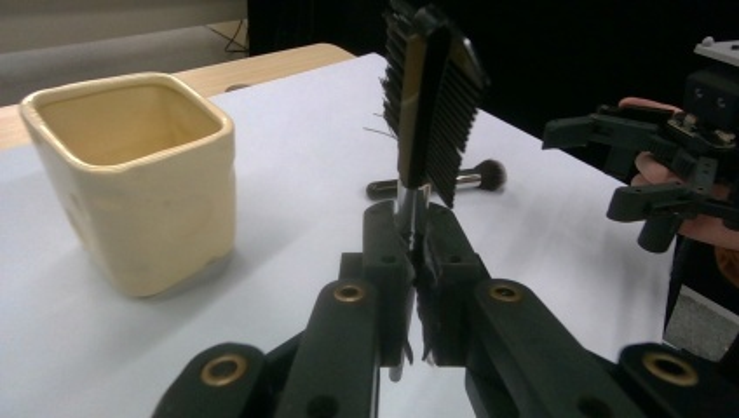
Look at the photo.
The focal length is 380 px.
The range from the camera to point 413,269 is 9.1 centimeters.
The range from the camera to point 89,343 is 21.4 centimeters.
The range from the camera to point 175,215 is 20.8 centimeters.
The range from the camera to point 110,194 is 17.5 centimeters.
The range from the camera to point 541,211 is 41.1 centimeters.
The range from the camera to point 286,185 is 34.8 centimeters.
